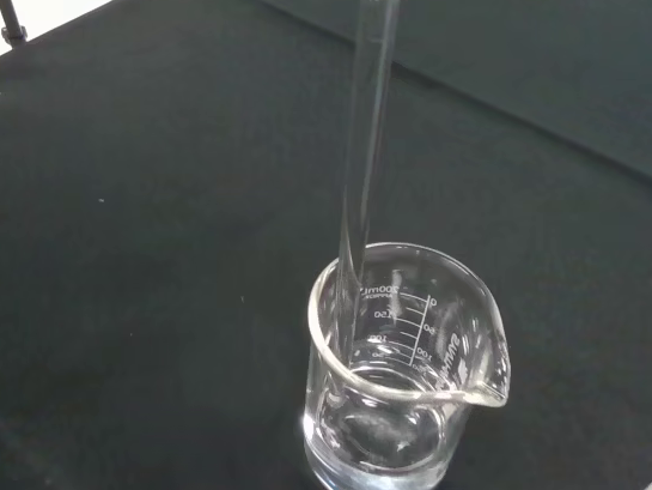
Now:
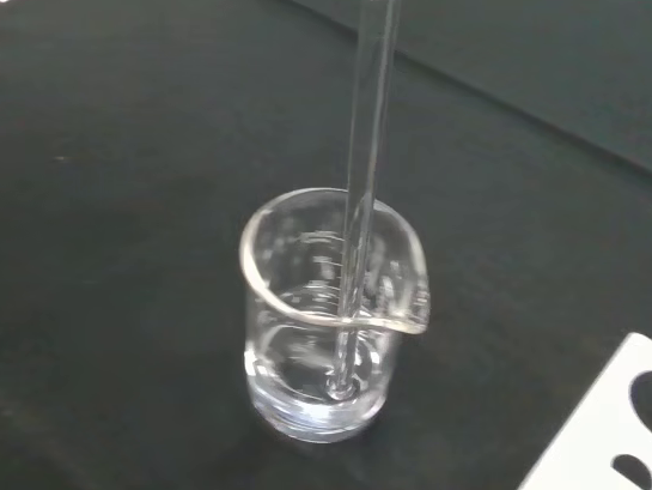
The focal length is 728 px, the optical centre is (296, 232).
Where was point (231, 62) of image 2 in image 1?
[270, 97]
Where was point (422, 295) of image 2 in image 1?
[503, 363]
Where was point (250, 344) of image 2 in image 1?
[311, 410]
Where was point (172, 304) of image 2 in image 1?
[219, 358]
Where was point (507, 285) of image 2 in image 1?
[574, 335]
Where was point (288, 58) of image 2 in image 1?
[329, 91]
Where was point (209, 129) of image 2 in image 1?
[251, 168]
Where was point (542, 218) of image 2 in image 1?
[605, 260]
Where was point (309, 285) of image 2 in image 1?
[368, 342]
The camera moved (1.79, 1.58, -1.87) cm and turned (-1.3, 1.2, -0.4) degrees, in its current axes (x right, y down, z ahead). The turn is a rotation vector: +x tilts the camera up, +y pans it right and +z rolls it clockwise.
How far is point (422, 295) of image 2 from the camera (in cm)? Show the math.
Match in image 1: (503, 363)
Lens distortion: small
Corrected for the turn = (503, 363) rotated by (1.3, -1.2, 0.4) degrees = (485, 347)
Parallax in x = 485 - 422 = 63 px
Pixels from centre = 485 - 296 = 189 px
Depth = (focal length * move right - pixels from centre * move ahead) / parallax = (728 * 1.79 - 189 * (-1.87)) / 63 = (1303.12 - (-353.43)) / 63 = 1656.55 / 63 = 26.3 cm
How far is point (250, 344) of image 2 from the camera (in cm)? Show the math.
Match in image 1: (311, 410)
Lens distortion: small
Corrected for the turn = (311, 410) rotated by (1.3, -1.2, 0.4) degrees = (295, 393)
Parallax in y = 393 - 344 = 49 px
Pixels from centre = 393 - 232 = 161 px
Depth = (focal length * move down - pixels from centre * move ahead) / parallax = (728 * 1.58 - 161 * (-1.87)) / 49 = (1150.24 - (-301.07)) / 49 = 1451.31 / 49 = 29.6 cm
